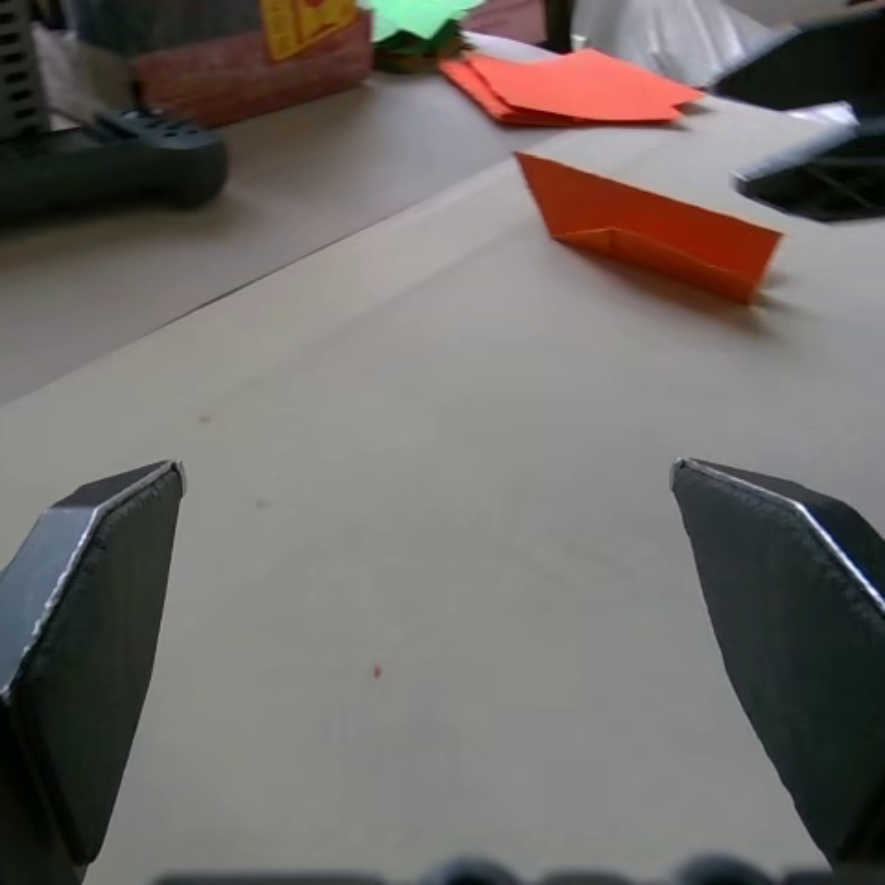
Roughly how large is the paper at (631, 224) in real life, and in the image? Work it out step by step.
Physical size ≈ 12.1 cm
Endpoints: (532, 191), (766, 269)
Size in pixels = sqrt((766 - 532)^2 + (269 - 191)^2) = 247 px
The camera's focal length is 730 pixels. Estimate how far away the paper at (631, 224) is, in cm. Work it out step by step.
Distance = focal length * physical size / size in pixels = 730 * 12.1 / 247 = 35.8 cm
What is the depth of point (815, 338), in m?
0.319
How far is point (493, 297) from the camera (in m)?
0.338
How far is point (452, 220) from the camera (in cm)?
39.9
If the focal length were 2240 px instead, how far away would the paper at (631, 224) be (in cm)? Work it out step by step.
Distance = focal length * physical size / size in pixels = 2240 * 12.1 / 247 = 109.7 cm
